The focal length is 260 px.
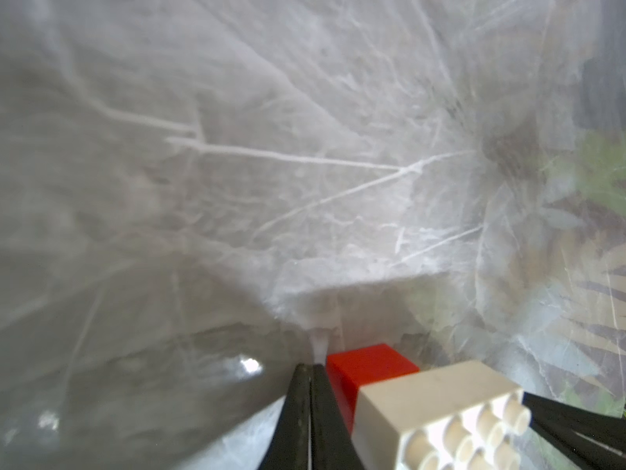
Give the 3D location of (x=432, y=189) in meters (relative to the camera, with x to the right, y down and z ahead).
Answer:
(0.055, -0.020, 0.123)

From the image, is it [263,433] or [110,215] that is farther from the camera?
[263,433]

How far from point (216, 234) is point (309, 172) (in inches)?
1.41

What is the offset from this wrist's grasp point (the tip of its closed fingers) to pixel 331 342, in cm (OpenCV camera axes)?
(0.9, -1.0, 1.0)

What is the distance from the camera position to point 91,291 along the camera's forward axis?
6.4cm

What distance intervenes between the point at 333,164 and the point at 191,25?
5.4 cm

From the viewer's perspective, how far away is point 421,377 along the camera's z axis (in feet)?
0.32

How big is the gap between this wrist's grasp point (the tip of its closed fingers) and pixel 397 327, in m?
0.05

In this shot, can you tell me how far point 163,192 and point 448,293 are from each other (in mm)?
138

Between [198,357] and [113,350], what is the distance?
0.02 meters

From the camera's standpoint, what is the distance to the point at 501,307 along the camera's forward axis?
0.17m

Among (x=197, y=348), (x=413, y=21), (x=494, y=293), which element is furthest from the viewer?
(x=494, y=293)

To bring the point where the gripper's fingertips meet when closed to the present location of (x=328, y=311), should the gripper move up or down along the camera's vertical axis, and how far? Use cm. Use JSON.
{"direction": "up", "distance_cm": 2.2}

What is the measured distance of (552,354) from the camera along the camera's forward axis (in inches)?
9.18

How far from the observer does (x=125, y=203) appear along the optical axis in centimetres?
6.5

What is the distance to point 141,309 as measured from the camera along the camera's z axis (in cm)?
7.0

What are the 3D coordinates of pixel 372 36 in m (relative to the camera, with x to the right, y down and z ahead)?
(0.021, -0.067, 0.094)

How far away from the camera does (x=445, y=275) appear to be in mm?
138

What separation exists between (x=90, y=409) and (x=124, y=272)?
3.5 cm

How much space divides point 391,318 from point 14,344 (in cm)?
12.1

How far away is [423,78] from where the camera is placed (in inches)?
4.33

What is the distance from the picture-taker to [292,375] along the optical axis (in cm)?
9.8

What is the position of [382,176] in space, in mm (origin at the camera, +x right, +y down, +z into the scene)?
(28, -22, 106)

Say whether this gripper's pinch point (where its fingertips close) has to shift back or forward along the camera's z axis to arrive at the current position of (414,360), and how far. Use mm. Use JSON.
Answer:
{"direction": "forward", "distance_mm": 39}

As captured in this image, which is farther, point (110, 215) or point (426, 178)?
point (426, 178)

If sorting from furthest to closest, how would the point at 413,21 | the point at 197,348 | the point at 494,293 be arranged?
1. the point at 494,293
2. the point at 413,21
3. the point at 197,348
